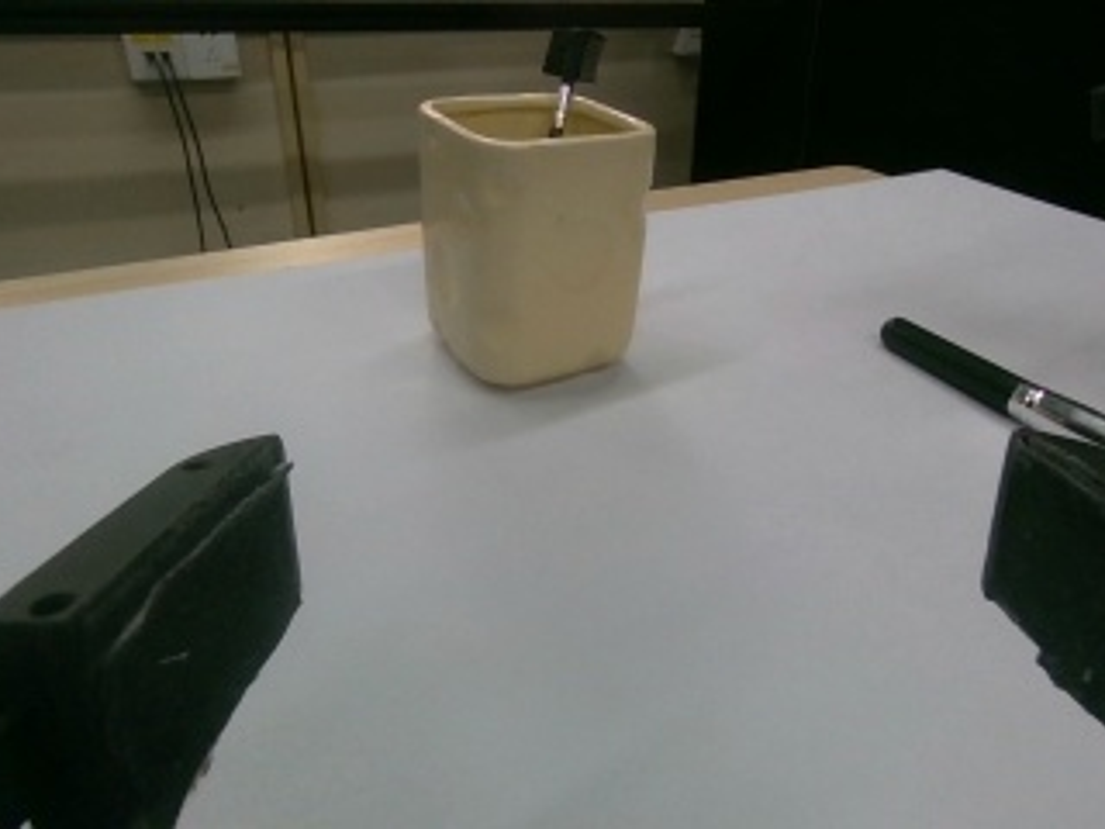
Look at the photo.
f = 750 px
The cup is approximately 9.4 centimetres in width.
Judging from the image, the cup is about 13.5 centimetres long.
The distance separating the black-handled brush seen at <574, 53> and the cup seen at <533, 198> is roughly 10.5 centimetres.
The cup is at a depth of 28.1 centimetres.
